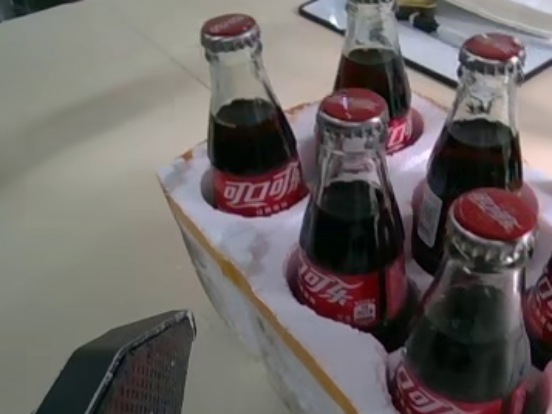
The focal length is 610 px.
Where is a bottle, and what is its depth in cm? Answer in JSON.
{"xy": [249, 136], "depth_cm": 29.6}
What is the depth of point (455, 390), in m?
0.207
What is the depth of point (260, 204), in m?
0.312
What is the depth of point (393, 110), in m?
0.336
